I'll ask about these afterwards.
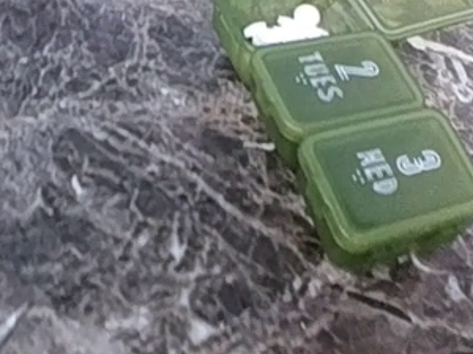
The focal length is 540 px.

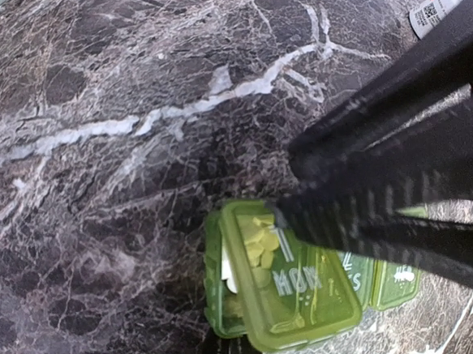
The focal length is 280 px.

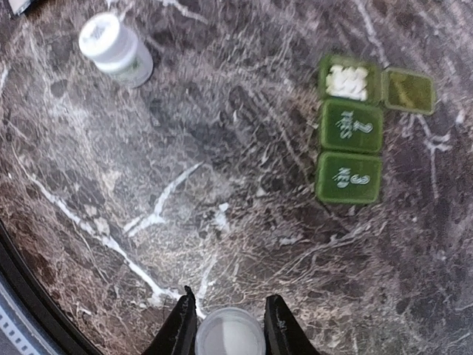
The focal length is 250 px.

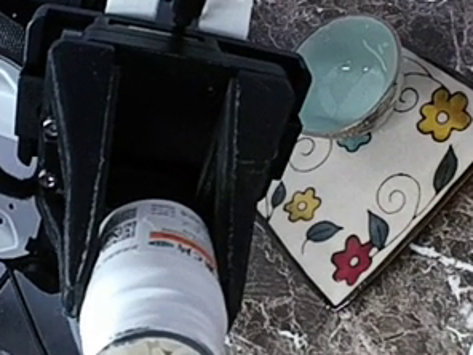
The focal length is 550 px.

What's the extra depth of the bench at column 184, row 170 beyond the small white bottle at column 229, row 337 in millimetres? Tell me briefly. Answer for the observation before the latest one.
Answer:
75mm more distance.
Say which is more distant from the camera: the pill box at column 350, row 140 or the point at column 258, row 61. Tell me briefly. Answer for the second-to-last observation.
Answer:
That's the point at column 258, row 61.
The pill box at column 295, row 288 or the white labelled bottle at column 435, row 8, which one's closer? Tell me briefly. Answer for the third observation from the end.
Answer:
The pill box, it seems.
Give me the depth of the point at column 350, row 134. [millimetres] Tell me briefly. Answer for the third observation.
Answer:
Roughly 130mm from the viewpoint.
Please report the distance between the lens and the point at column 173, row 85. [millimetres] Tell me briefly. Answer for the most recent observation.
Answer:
I'd say 172mm.
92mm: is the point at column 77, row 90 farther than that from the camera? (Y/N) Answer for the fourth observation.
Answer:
Y
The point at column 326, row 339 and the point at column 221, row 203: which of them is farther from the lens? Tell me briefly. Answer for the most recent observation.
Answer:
The point at column 326, row 339 sits farther back.
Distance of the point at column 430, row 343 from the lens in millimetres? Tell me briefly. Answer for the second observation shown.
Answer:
133mm, roughly.
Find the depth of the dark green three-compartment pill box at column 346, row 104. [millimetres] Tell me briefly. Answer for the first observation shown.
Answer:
It's about 126mm away.
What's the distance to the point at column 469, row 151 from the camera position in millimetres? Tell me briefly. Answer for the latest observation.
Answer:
401mm or so.
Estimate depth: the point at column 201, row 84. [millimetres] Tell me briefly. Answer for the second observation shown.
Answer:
Roughly 100mm.
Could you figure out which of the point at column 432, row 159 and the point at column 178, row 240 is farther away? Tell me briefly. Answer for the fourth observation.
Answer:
The point at column 432, row 159 sits farther back.
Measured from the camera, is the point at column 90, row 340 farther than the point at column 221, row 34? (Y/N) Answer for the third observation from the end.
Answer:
N
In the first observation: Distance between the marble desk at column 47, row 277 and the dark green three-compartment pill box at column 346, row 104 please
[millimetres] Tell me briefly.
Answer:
Just about 81mm.
